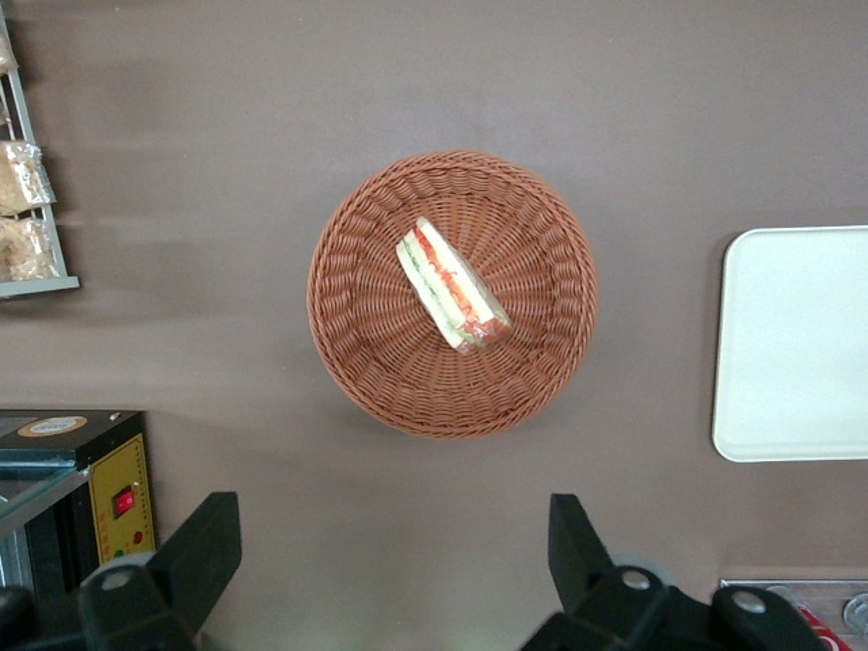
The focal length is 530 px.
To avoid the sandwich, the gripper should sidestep left.
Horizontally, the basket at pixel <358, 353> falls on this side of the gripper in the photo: left
